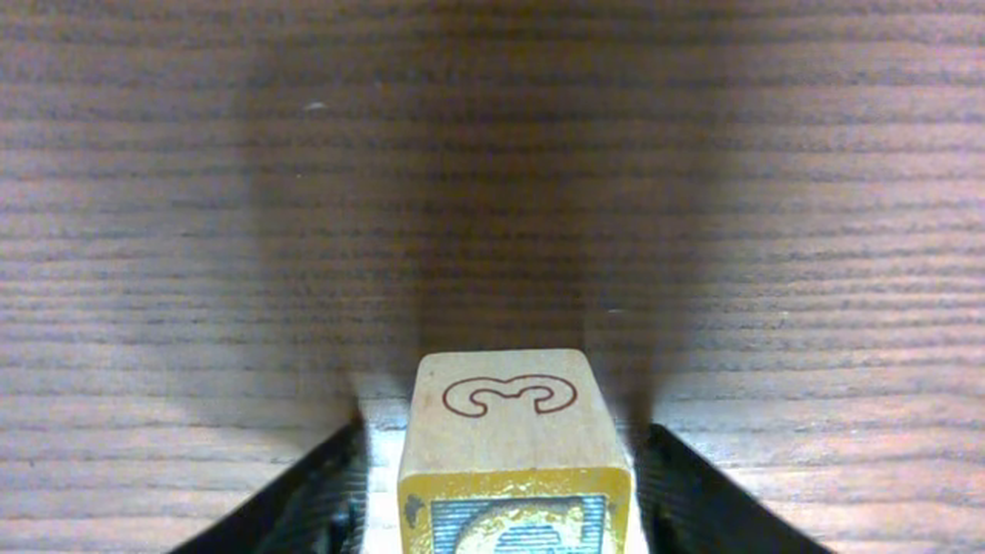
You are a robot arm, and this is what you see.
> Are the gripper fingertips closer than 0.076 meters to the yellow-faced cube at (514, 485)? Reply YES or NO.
YES
